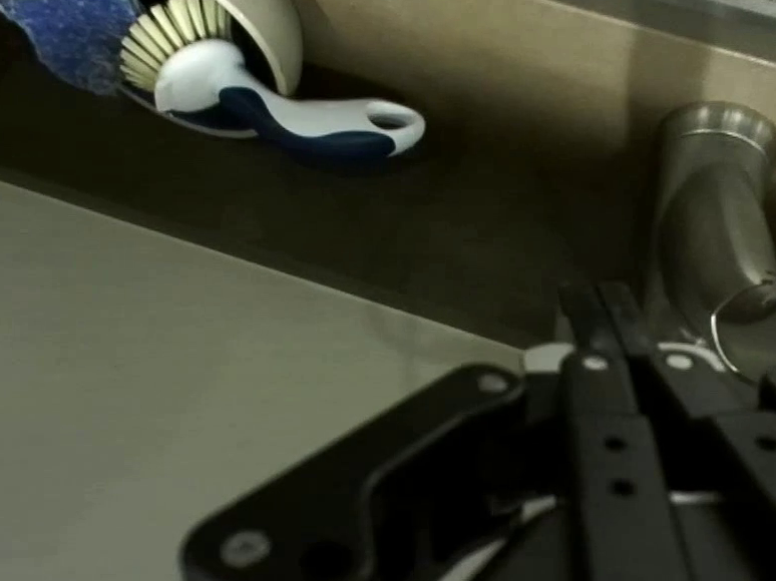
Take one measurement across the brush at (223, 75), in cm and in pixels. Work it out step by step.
True span ≈ 13.6 cm
Endpoints: (132, 25), (374, 159)
Span in pixels = √((374 − 132)² + (159 − 25)²) = 277 px
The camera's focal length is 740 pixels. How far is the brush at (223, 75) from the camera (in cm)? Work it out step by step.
Distance = focal length × true span ÷ span in pixels = 740 × 13.6 ÷ 277 = 36.3 cm
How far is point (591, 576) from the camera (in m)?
0.073
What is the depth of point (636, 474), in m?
0.092
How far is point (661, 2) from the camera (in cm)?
34.6
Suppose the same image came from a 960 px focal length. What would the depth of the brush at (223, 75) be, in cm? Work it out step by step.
Distance = focal length × true span ÷ span in pixels = 960 × 13.6 ÷ 277 = 47.1 cm
